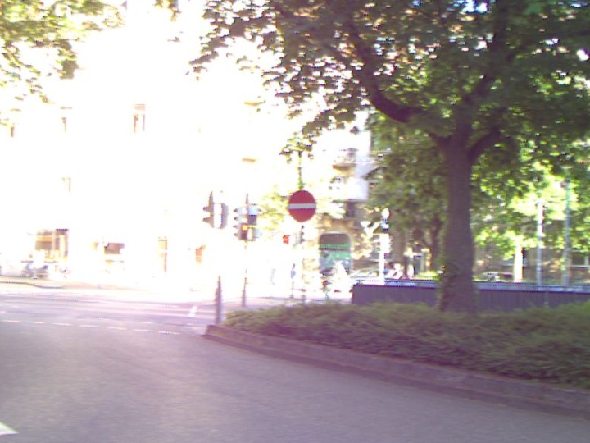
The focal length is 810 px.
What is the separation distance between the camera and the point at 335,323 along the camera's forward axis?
1310 centimetres

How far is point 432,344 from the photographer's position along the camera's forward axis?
11414mm

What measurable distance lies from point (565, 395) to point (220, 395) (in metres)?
3.95

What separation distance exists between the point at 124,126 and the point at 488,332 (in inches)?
1582

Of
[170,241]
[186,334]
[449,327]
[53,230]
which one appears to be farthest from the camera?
[53,230]

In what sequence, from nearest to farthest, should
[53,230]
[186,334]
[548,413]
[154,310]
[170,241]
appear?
[548,413], [186,334], [154,310], [170,241], [53,230]

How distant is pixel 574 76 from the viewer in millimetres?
14923

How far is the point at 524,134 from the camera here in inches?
657

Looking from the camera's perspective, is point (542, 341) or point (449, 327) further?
point (449, 327)

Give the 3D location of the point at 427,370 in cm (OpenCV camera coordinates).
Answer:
(174, 194, 1109)

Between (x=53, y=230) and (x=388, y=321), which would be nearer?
(x=388, y=321)

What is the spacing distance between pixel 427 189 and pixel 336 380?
6440 mm

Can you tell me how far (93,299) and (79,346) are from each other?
13405 mm

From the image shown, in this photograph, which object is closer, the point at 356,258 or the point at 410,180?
the point at 410,180

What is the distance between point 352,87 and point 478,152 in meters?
4.05

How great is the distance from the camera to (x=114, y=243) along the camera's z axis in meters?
53.5

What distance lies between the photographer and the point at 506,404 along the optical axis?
9401mm

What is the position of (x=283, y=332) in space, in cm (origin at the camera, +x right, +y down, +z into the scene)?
(-24, 191, 1439)

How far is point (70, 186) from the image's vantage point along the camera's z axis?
49.5 metres

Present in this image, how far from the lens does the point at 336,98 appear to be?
51.6ft

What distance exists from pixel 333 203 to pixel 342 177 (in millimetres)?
6804

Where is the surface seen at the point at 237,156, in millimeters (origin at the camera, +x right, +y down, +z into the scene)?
(-3793, -3942, 51500)

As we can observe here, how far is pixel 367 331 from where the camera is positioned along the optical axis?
41.1ft
